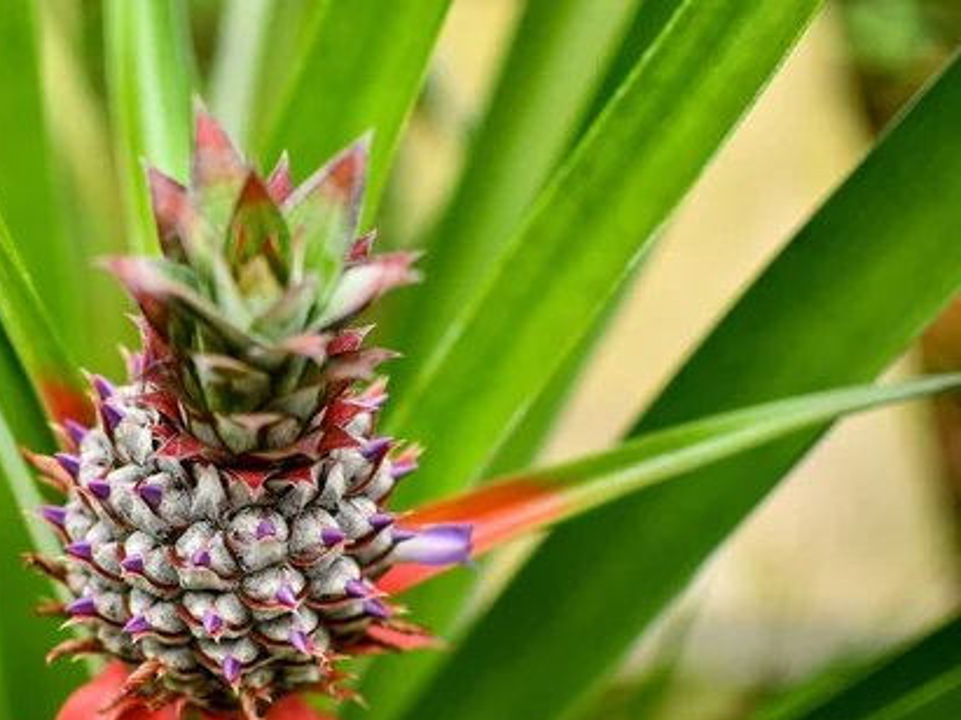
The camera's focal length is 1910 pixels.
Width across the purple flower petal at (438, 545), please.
0.008 metres
